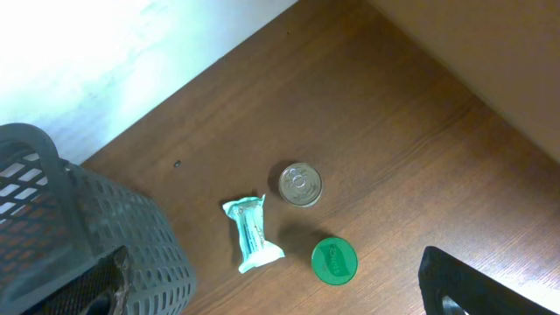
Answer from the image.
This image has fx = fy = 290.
Compared with the jaws, the basket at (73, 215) is off to the left.
Only counting the approach direction, the teal packet is forward of the fingertip plane by 27.9 centimetres.
The basket lies ahead of the gripper tips, along the gripper axis, by 15.5 centimetres.
Measured left/right from the fingertips, the teal packet sits 2.8 centimetres left.
